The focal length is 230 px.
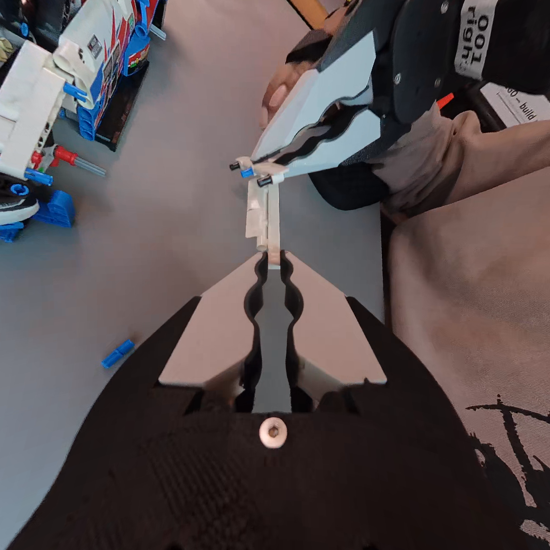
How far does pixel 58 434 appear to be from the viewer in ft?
0.34

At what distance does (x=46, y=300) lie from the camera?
0.377 ft

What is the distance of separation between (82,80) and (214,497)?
0.599ft

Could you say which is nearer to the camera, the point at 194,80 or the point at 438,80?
the point at 438,80

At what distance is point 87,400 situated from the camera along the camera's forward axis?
11.2 centimetres

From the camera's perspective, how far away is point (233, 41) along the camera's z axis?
282 mm

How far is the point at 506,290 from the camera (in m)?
0.22

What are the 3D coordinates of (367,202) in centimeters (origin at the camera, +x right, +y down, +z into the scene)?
(13.3, -10.5, 33.3)

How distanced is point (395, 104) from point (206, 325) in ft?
0.66

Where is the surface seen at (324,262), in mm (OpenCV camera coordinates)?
(54, -14, 252)

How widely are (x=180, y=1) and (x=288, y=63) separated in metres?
0.19

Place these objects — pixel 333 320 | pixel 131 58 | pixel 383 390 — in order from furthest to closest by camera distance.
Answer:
pixel 131 58, pixel 333 320, pixel 383 390

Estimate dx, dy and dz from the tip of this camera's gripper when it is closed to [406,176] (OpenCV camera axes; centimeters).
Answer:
(18.4, -12.3, 17.0)

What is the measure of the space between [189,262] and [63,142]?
10.2 centimetres

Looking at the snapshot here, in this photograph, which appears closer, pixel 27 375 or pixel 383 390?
pixel 383 390

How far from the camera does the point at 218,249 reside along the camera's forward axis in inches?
7.14

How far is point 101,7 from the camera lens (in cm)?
13.1

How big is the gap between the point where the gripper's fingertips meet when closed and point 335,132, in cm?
10.5

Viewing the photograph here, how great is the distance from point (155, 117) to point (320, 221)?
0.18 metres

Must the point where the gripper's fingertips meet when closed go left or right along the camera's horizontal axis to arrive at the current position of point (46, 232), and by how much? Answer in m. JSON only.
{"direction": "left", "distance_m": 0.122}

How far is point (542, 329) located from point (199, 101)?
367mm

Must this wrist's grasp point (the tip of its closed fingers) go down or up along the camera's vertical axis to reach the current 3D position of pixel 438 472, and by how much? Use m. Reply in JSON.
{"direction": "down", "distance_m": 0.053}

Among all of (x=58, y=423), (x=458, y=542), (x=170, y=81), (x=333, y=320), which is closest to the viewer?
(x=458, y=542)

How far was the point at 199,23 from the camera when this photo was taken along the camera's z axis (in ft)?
0.83

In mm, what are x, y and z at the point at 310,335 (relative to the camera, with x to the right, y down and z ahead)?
(12, 20, 78)

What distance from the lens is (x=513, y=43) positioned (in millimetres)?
125
